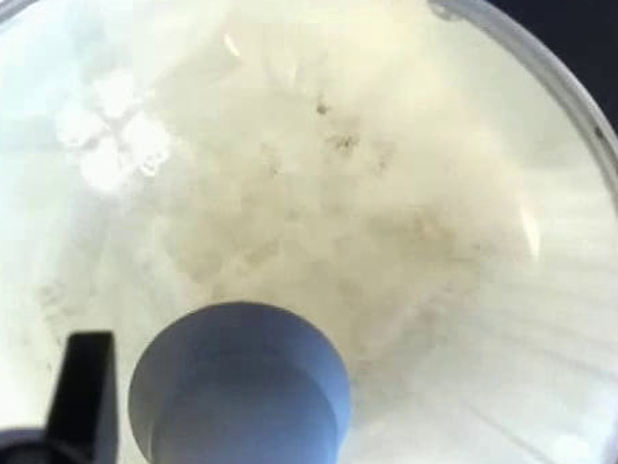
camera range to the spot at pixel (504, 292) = 0.375 metres
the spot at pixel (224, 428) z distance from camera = 0.266 metres
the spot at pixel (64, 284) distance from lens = 0.375 metres
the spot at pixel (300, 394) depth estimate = 0.269 metres
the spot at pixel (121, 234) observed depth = 0.372 metres
